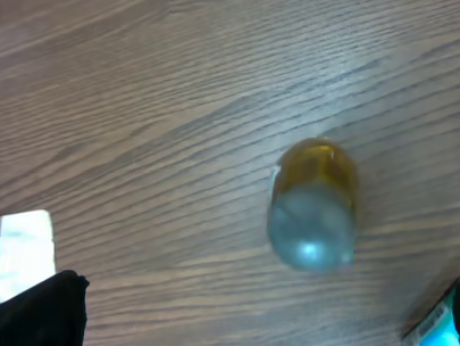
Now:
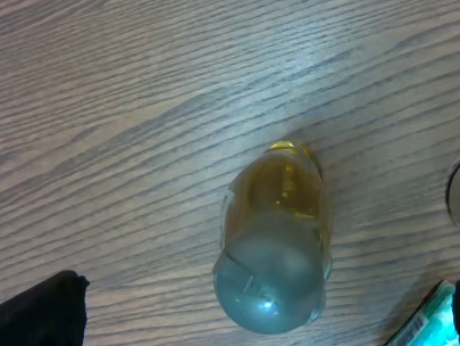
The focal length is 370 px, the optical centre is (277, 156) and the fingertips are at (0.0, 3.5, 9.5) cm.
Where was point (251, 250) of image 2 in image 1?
[299, 204]
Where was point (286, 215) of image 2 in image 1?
[324, 182]
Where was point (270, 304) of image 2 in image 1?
[312, 247]
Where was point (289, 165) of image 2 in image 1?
[327, 145]
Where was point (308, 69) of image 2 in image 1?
[340, 76]
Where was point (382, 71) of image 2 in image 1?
[408, 78]
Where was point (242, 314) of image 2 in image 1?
[290, 255]
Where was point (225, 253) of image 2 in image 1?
[275, 202]
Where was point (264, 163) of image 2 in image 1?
[305, 144]
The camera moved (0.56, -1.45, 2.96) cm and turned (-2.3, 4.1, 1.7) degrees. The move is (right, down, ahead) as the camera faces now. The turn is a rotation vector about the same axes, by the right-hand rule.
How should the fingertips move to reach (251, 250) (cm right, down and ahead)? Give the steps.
Same point in image 1: (299, 204)
Lens distortion: small
Without the rotation = (299, 204) rotated by (2.3, -4.1, -1.7) degrees = (274, 189)
Shift in y = 189 - 250 = -61 px
Pixels from centre = 189 - 156 = 33 px
Depth = (focal length · move down - pixels from centre · move ahead) / shift = (370 · (-1.45) - 33 · 2.96) / (-61) = (-536.5 - 97.68) / (-61) = -634.18 / (-61) = 10.4 cm
Right of the camera = (x - centre x) · depth / focal length = (251 - 277) · 10.4 / 370 = -0.7 cm
Down from the camera = (y - centre y) · depth / focal length = (250 - 156) · 10.4 / 370 = 2.6 cm
From the fingertips = (right, down, depth) - fingertips = (-0.7, 2.6, 10.4) - (0.0, 3.5, 9.5) = (-0.7, -0.9, 0.9) cm
Between the fingers? maybe
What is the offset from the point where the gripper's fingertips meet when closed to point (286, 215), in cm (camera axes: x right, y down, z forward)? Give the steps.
Same point in image 1: (324, 182)
Lens distortion: small
Without the rotation = (324, 182) rotated by (2.3, -4.1, -1.7) degrees = (298, 166)
Shift in y = 166 - 215 = -49 px
Pixels from centre = 166 - 156 = 10 px
Depth = (focal length · move down - pixels from centre · move ahead) / shift = (370 · (-1.45) - 10 · 2.96) / (-49) = (-536.5 - 29.6) / (-49) = -566.1 / (-49) = 11.6 cm
Right of the camera = (x - centre x) · depth / focal length = (286 - 277) · 11.6 / 370 = 0.3 cm
Down from the camera = (y - centre y) · depth / focal length = (215 - 156) · 11.6 / 370 = 1.8 cm
From the fingertips = (right, down, depth) - fingertips = (0.3, 1.8, 11.6) - (0.0, 3.5, 9.5) = (0.3, -1.7, 2.1) cm
Between the fingers? no
